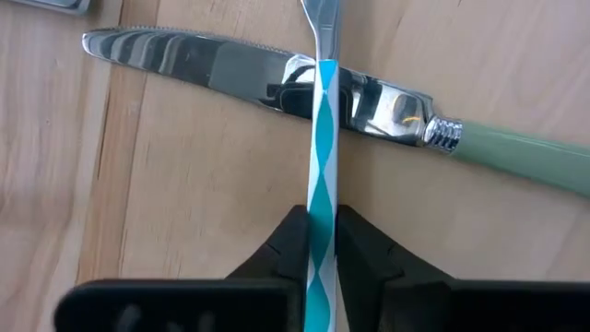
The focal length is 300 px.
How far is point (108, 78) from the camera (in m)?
0.097
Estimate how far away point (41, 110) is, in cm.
9.9
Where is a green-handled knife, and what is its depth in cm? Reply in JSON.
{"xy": [263, 74], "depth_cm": 9.7}
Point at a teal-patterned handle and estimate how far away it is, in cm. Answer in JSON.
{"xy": [323, 199], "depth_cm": 9.4}
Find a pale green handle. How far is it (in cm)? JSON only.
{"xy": [549, 161], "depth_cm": 10.5}
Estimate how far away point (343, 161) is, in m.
0.104
